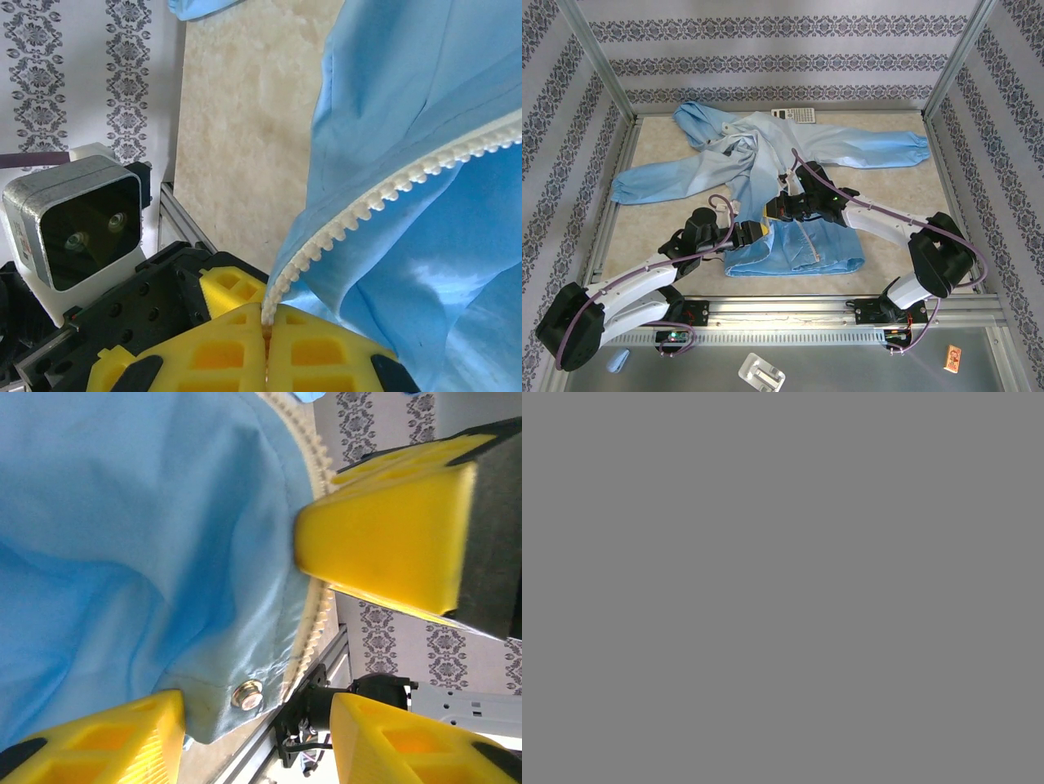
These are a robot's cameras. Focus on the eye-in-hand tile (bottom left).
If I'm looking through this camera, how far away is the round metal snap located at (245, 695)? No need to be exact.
4 inches.
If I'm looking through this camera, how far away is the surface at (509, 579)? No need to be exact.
3 inches.
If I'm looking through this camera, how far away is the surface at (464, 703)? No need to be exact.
14 inches.
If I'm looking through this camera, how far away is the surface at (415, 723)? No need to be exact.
3 inches.
